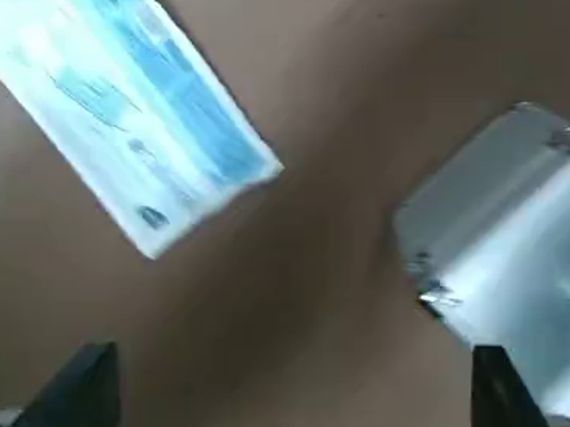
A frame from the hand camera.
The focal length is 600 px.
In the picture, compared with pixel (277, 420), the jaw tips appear higher.
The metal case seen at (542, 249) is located 11 inches from the end effector's fingertips.
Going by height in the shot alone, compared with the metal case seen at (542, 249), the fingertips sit lower.
